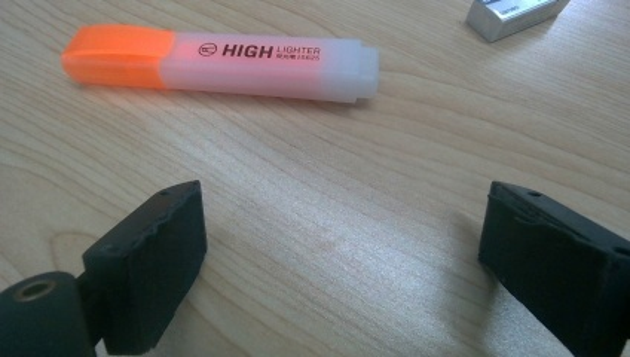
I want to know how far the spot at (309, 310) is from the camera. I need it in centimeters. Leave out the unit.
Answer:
9.1
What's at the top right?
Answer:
It's a small silver-grey block-shaped object, partly cut off by the edge of the picture.
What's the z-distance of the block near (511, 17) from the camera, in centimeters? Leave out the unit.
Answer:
13.5
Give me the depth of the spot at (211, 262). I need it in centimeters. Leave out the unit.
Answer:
9.8
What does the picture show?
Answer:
An orange highlighter and part of a small silver-grey object lie on a light wood-grain surface, with two dark gripper fingers in the foreground.
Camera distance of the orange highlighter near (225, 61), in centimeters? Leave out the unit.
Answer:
11.9
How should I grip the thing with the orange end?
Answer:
Gently, across its middle.
